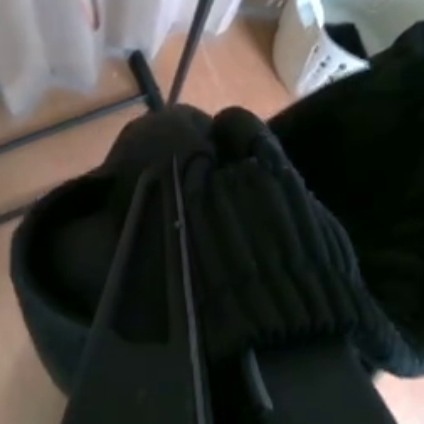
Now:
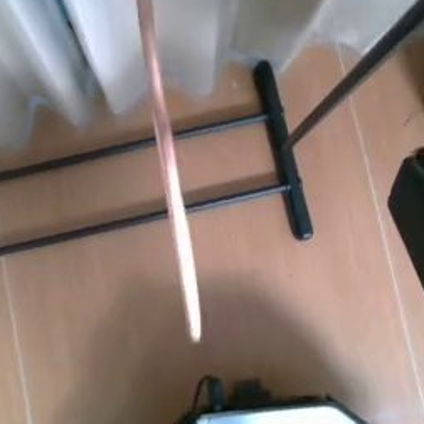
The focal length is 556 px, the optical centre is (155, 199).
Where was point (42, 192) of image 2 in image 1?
out of view
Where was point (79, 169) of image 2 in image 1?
out of view
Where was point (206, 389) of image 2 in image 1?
hidden
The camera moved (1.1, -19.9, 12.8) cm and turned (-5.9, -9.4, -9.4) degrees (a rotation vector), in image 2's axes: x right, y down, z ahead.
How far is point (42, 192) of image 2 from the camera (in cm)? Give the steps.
Same point in image 1: out of view, so can't triangulate
Depth ≈ 124.2 cm
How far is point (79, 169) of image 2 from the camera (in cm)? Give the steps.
Same point in image 1: out of view, so can't triangulate
Depth ≈ 124.7 cm
